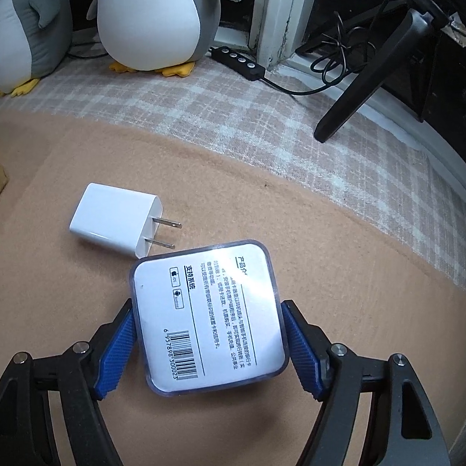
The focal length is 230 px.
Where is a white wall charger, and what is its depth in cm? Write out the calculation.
Position in the image: (116, 224)
Opposite edges: (116, 251), (137, 191)
Size in the image = sqrt((137 - 116)**2 + (251 - 191)**2) = 64 px
True size ~ 3.4 cm
Depth = focal length * true size / size in the image = 230 * 3.4 / 64 = 12.2 cm
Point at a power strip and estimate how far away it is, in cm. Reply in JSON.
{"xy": [238, 60], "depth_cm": 18.4}
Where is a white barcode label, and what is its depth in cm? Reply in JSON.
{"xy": [208, 314], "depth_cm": 9.4}
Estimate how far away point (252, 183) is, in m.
0.147
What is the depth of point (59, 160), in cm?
15.3
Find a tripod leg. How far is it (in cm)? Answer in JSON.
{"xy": [366, 82], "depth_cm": 10.6}
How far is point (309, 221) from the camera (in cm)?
13.9
